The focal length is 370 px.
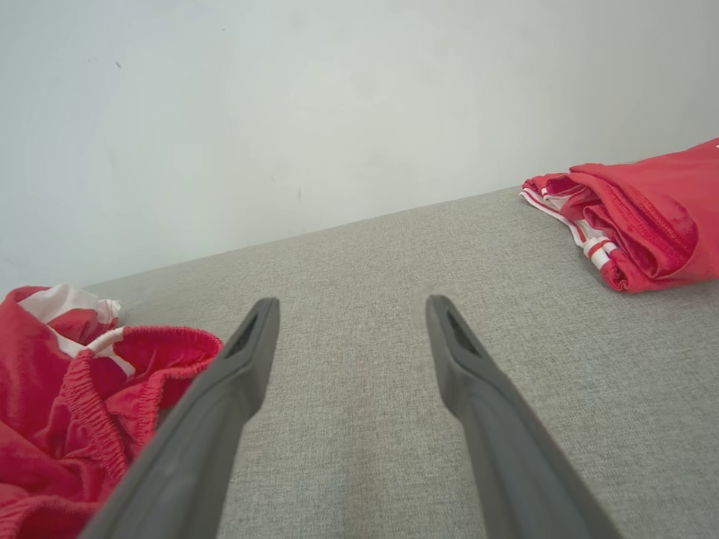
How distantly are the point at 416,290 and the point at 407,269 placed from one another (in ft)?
0.103

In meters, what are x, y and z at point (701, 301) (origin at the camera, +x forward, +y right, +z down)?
(0.199, 0.196, 0.018)

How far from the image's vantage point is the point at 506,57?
1.681 ft

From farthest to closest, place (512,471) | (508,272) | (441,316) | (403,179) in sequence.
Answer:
(403,179), (508,272), (441,316), (512,471)

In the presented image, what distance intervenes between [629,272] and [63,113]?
74.8 centimetres

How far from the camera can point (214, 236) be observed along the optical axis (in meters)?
0.653

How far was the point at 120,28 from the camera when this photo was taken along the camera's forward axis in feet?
1.679

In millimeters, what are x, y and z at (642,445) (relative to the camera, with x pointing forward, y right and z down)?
(145, 121, 75)

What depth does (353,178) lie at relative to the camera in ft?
1.962

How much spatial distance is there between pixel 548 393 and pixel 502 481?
136mm

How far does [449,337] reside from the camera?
0.297 feet

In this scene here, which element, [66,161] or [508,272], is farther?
[66,161]

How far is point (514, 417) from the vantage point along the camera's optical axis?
6.7 cm

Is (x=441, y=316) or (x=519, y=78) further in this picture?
(x=519, y=78)

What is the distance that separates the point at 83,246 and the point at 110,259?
0.163 ft

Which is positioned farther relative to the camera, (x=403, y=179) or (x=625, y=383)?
(x=403, y=179)

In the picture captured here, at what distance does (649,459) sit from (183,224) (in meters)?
0.679

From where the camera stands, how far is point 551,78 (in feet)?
1.710

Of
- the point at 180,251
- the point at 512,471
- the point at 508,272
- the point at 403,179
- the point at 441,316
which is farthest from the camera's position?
the point at 180,251

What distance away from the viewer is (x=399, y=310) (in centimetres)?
25.3

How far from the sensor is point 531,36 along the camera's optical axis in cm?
49.9

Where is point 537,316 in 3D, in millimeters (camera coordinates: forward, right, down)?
(218, 108, 28)

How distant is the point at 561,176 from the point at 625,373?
186mm
